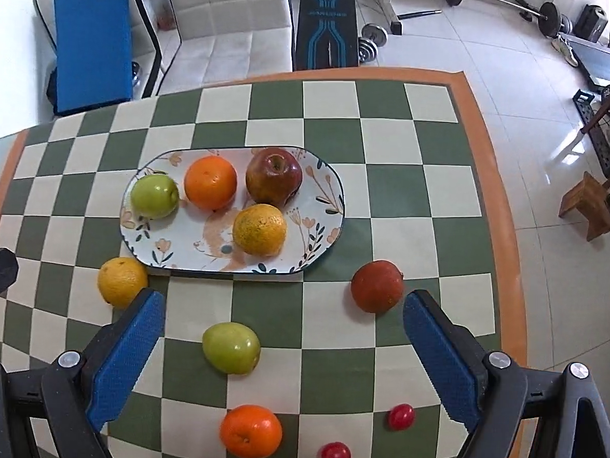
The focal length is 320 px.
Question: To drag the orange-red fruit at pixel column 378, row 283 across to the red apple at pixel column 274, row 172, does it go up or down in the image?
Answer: up

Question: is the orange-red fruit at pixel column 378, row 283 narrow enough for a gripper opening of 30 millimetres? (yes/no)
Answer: no

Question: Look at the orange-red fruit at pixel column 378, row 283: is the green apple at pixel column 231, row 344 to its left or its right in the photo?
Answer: left

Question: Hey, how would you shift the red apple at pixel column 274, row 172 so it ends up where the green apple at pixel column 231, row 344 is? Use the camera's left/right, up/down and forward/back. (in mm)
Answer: 41 millimetres left; 169 millimetres down; 52 millimetres back

